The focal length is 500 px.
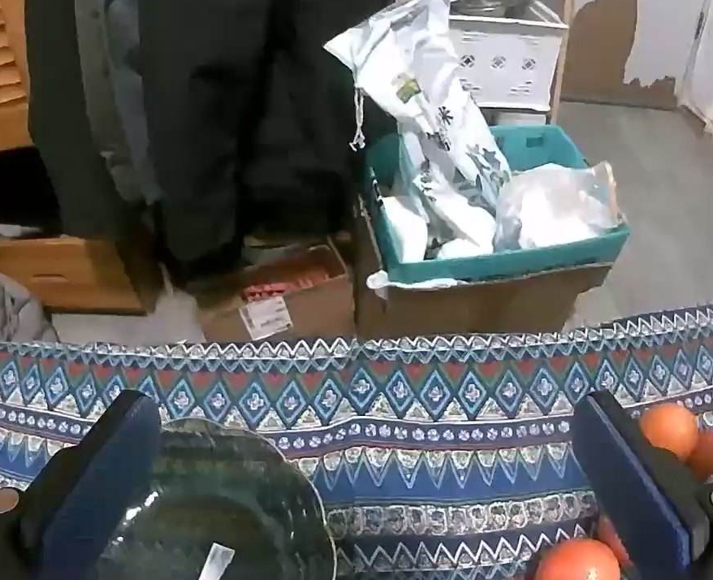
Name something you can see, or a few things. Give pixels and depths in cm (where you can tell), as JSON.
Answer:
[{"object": "dark green glass bowl", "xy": [205, 564]}, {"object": "patterned tablecloth", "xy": [432, 393], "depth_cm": 45.2}]

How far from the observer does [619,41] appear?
1.463 meters

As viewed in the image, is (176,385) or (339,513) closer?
(339,513)

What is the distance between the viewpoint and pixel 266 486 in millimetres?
380

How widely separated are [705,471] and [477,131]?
22.24 inches

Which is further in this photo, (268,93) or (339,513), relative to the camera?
(268,93)

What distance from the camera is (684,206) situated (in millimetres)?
1243

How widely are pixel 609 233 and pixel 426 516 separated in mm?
472

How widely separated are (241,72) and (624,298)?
3.069 feet

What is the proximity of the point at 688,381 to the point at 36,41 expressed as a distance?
886 millimetres

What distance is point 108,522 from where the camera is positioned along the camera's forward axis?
0.270ft

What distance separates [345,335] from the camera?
90.0 cm

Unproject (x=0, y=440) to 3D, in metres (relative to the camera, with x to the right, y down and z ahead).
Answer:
(-0.377, 0.168, 0.414)

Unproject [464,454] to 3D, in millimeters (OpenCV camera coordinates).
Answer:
(95, 147, 420)

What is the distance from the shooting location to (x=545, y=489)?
40.1 centimetres

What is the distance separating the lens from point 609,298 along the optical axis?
1.027 m

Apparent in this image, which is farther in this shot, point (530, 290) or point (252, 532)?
point (530, 290)

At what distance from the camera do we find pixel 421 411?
442 millimetres
